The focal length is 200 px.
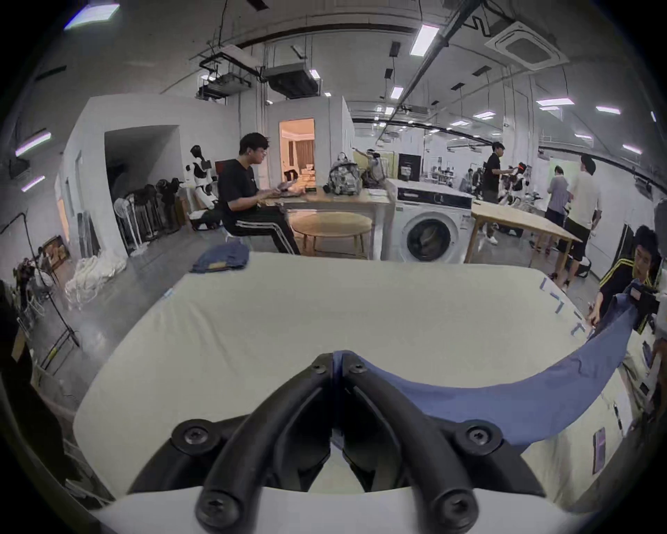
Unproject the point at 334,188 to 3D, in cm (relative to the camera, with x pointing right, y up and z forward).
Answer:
(0.2, 62.4, 149.0)

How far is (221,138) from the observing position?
4.113 metres

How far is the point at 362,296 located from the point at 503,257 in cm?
292.5

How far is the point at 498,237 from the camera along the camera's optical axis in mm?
2973

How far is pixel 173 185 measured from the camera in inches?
116.03

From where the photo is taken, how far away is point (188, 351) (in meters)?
0.432

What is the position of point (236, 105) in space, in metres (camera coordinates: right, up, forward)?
(-2.925, 4.871, 4.147)

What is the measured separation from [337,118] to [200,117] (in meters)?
3.820

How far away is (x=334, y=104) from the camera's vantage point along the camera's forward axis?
4550 mm

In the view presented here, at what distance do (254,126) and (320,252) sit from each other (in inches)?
191.87

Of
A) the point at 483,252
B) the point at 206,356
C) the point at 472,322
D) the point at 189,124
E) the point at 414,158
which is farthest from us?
the point at 414,158

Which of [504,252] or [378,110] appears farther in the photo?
[378,110]

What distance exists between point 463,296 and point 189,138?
18.116 ft

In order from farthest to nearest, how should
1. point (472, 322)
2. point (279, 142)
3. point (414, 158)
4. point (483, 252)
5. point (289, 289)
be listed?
point (414, 158) > point (279, 142) > point (483, 252) > point (289, 289) > point (472, 322)

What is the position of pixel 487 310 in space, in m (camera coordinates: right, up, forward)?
(0.571, -0.161, 0.581)

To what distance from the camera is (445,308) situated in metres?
0.614

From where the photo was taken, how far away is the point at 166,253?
241.0 centimetres

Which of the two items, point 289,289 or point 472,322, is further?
point 289,289

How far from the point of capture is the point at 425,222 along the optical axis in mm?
1301

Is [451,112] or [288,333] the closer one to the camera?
[288,333]

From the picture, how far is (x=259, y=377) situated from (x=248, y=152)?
4.928ft

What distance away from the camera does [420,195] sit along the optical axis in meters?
1.197

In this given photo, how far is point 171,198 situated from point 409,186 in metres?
4.398
